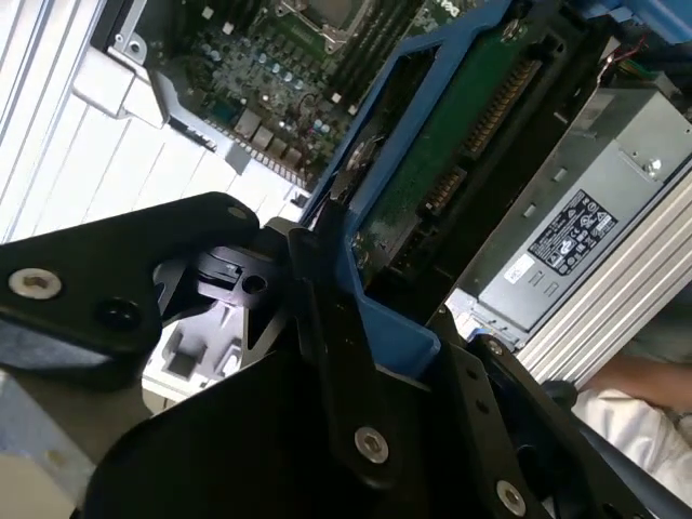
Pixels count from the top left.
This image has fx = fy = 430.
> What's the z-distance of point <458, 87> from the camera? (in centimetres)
It's roughly 12.7cm from the lens.
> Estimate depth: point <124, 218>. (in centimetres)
Close to 9.1cm.
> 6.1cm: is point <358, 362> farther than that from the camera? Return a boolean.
true
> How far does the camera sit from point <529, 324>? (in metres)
The camera is 0.390m from point <529, 324>.
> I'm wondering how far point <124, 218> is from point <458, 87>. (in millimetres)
It comes to 98mm.
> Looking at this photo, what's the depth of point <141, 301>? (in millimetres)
Looks like 74mm.
